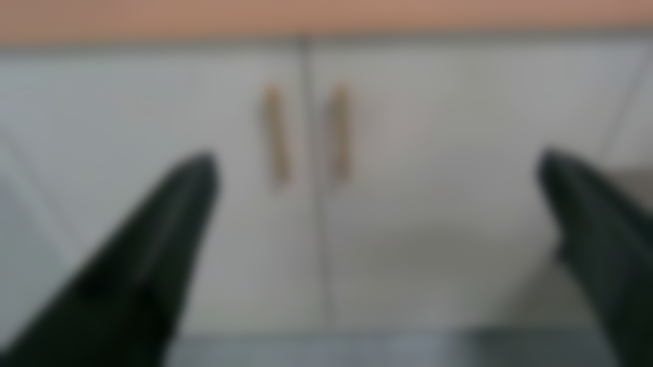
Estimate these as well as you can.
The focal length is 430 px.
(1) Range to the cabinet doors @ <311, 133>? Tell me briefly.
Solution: 55.7 cm or so.
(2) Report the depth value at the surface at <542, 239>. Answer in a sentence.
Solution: That's 69.4 cm.
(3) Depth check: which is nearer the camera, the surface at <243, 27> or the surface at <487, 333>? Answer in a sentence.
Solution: That's the surface at <243, 27>.
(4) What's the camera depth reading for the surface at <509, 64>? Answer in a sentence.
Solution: Its depth is about 48.4 cm.
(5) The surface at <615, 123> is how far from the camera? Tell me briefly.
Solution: Looks like 53.8 cm.
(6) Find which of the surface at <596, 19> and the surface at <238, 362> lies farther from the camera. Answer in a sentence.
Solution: The more distant is the surface at <238, 362>.
